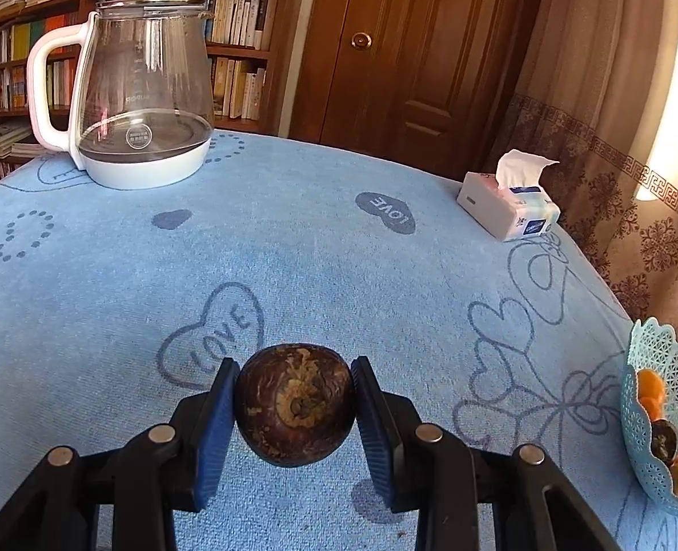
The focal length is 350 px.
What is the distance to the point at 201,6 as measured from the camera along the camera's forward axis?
0.782 ft

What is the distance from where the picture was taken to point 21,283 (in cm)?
16.3

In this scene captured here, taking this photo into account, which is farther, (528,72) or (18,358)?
(528,72)

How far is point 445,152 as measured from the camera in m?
1.31

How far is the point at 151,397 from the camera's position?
151 millimetres

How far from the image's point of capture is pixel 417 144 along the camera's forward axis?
1.30 meters

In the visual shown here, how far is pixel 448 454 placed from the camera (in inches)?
2.71

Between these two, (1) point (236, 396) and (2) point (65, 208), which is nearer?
(1) point (236, 396)

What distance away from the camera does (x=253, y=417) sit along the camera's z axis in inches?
3.80

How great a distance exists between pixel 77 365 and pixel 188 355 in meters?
0.07

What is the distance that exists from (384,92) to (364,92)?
3.00 inches

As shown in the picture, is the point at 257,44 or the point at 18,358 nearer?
the point at 18,358

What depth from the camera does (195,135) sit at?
30.5cm

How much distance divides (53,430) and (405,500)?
0.16 meters

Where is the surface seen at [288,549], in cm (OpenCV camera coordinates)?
(-1.8, 11.8, 11.6)

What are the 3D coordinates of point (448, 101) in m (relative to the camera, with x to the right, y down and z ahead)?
(0.440, -0.664, 1.195)

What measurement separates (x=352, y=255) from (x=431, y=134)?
1.18 meters

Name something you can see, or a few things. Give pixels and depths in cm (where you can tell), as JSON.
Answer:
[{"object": "tissue pack", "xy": [508, 206], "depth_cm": 36.9}, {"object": "glass kettle", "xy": [139, 88]}, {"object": "dark brown round fruit", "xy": [295, 403], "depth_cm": 10.0}]
